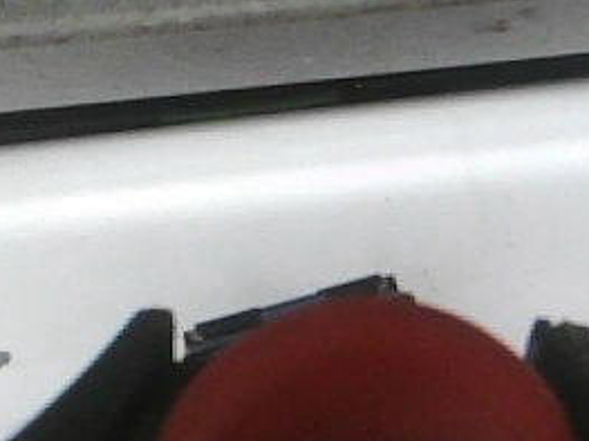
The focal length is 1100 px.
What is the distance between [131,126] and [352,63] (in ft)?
0.261

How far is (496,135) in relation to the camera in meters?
0.266

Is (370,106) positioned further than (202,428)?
Yes

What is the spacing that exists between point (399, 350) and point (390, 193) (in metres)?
0.169

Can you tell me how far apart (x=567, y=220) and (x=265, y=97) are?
0.080 metres

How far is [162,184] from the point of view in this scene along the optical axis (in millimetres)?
266

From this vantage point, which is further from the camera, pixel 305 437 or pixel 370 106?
pixel 370 106

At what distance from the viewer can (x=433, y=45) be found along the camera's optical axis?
0.199m

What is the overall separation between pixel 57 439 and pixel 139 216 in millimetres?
174

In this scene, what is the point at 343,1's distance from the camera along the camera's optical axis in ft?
0.567

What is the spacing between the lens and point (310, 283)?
0.859 ft

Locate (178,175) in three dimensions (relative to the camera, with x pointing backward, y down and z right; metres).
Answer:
(-0.266, -0.011, -0.028)

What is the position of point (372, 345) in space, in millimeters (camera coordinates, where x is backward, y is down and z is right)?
(-97, 11, 7)

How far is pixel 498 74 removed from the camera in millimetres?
269

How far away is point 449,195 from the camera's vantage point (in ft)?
0.867

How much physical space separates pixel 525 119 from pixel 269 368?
18.3 centimetres

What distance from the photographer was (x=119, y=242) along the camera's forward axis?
26.4 centimetres

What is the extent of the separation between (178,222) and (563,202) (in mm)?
93

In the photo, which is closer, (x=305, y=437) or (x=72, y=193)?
(x=305, y=437)

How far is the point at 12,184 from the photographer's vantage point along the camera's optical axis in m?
0.266

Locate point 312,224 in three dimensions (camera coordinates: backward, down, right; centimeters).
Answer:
(-26.4, 0.1, 0.4)
